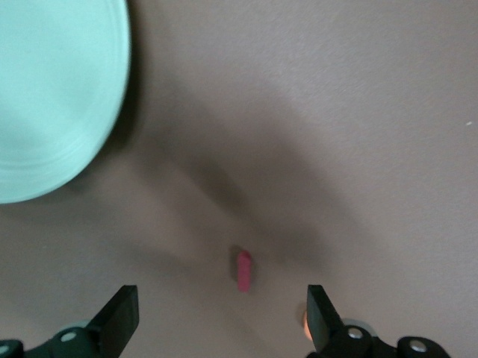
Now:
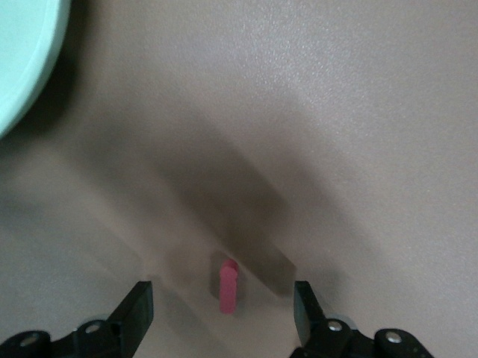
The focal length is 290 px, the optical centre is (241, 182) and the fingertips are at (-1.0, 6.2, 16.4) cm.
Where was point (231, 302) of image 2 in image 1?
[246, 283]
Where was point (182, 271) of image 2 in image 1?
[208, 259]
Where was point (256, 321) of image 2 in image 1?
[267, 296]
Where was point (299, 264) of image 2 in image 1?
[303, 251]
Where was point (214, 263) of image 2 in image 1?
[232, 253]
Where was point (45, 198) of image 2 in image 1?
[118, 201]
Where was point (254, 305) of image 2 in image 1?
[265, 284]
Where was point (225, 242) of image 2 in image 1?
[241, 236]
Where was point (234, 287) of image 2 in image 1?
[249, 272]
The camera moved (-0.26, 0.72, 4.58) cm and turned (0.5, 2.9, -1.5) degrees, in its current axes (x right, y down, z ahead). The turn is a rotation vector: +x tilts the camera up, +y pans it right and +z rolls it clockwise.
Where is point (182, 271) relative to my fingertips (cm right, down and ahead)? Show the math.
In image 1: (208, 259)
Lens distortion: small
Without the rotation = (208, 259) rotated by (-0.5, -2.9, 1.5) degrees = (191, 261)
Disparity in y = 261 - 271 = -10 px
Pixels from centre = 261 - 182 = 79 px
Depth = (focal length * move down - pixels from centre * move ahead) / disparity = (290 * 0.72 - 79 * 4.58) / (-10) = (208.8 - 361.82) / (-10) = -153.02 / (-10) = 15.3 cm
Right of the camera = (x - centre x) * depth / focal length = (182 - 241) * 15.3 / 290 = -3.1 cm
Down from the camera = (y - centre y) * depth / focal length = (271 - 182) * 15.3 / 290 = 4.7 cm
From the fingertips = (right, down, depth) - fingertips = (-3.1, 4.7, 15.3) - (-1.0, 6.2, 16.4) = (-2.1, -1.5, -1.1) cm
Between the fingers? maybe
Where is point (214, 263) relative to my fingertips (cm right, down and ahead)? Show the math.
In image 1: (232, 253)
Lens distortion: small
Without the rotation = (232, 253) rotated by (-0.5, -2.9, 1.5) degrees = (215, 255)
Disparity in y = 255 - 263 = -8 px, too small to triangulate
Estimated depth ~ 15.4 cm
Right of the camera = (x - centre x) * depth / focal length = (214 - 241) * 15.4 / 290 = -1.4 cm
Down from the camera = (y - centre y) * depth / focal length = (263 - 182) * 15.4 / 290 = 4.3 cm
From the fingertips = (right, down, depth) - fingertips = (-1.4, 4.3, 15.4) - (-1.0, 6.2, 16.4) = (-0.4, -1.9, -1.0) cm
Between the fingers? no
